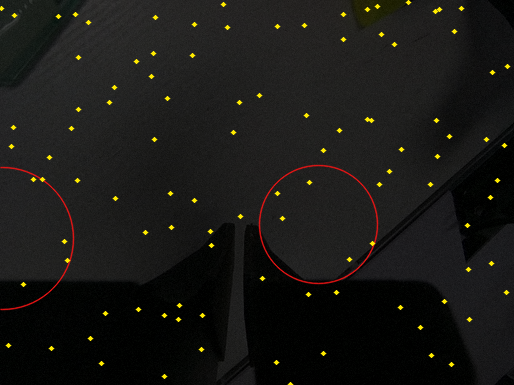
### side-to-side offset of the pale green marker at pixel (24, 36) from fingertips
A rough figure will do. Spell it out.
ten centimetres to the left

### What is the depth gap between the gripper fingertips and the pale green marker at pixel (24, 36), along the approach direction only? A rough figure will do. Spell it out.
six centimetres

